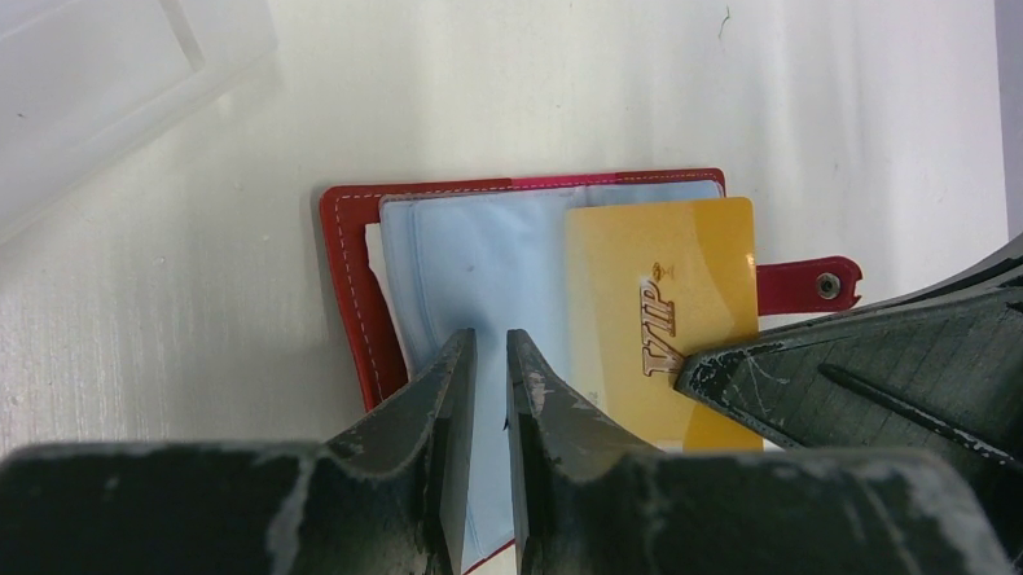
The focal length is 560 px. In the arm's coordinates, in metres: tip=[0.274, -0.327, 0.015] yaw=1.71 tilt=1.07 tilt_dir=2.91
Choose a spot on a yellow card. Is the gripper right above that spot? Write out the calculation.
Yellow card: pixel (658, 257)
Going straight down, the gripper lands at: (469, 341)
Offset right in the picture ≈ 0.053 m
Offset up in the picture ≈ 0.025 m
Picture right, in the arm's axes = (cos(yaw), sin(yaw)) = (cos(1.71), sin(1.71)) = (-0.139, 0.990)
Picture up, in the arm's axes = (-sin(yaw), cos(yaw)) = (-0.990, -0.139)
Move = offset right × picture right + offset up × picture up = 0.053 × (-0.139, 0.990) + 0.025 × (-0.990, -0.139) = (-0.032, 0.049) m
New position = tip + move = (0.274, -0.327) + (-0.032, 0.049) = (0.242, -0.278) m
Length of the move = √((-0.032)² + 0.049²) = 0.059 m
Lined up (within 0.02 m)? 0.059 ≥ 0.02, so no
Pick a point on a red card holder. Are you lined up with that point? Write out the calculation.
Red card holder: pixel (789, 282)
Going straight down, the gripper lands at: (469, 341)
Offset right in the picture ≈ 0.118 m
Offset up in the picture ≈ 0.018 m
Picture right, in the arm's axes = (cos(yaw), sin(yaw)) = (cos(1.71), sin(1.71)) = (-0.139, 0.990)
Picture up, in the arm's axes = (-sin(yaw), cos(yaw)) = (-0.990, -0.139)
Move = offset right × picture right + offset up × picture up = 0.118 × (-0.139, 0.990) + 0.018 × (-0.990, -0.139) = (-0.034, 0.114) m
New position = tip + move = (0.274, -0.327) + (-0.034, 0.114) = (0.240, -0.213) m
Length of the move = √((-0.034)² + 0.114²) = 0.119 m
Lined up (within 0.02 m)? 0.119 ≥ 0.02, so no
